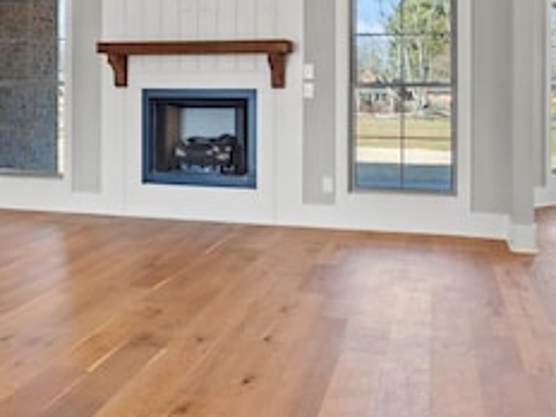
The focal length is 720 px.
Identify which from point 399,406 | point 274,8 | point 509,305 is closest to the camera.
point 399,406

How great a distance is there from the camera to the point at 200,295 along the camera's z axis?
160 inches

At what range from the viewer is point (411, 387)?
9.68ft

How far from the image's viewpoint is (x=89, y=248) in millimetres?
5139

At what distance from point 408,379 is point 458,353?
43 centimetres

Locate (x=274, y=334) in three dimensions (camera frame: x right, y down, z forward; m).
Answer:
(-0.03, 0.56, 3.48)

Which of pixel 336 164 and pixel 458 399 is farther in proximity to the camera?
pixel 336 164

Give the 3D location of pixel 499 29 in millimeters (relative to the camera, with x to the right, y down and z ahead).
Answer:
(1710, -1418, 5763)

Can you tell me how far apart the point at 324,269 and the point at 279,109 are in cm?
183

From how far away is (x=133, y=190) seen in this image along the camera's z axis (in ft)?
21.2

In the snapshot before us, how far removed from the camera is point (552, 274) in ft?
16.2

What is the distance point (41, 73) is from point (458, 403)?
520 centimetres

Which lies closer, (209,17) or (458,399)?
(458,399)

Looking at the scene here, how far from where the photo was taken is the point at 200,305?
12.8 ft

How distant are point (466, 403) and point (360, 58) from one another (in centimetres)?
383

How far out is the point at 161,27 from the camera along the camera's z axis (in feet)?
20.3

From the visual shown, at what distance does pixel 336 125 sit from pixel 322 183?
1.62 ft

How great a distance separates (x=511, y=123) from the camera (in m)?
5.76

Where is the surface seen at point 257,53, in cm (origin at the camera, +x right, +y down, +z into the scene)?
(-18, -133, 606)

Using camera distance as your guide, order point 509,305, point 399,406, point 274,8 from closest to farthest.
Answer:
point 399,406 < point 509,305 < point 274,8

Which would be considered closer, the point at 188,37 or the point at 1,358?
the point at 1,358

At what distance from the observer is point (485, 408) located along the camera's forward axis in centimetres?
279

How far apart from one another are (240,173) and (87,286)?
2457 mm
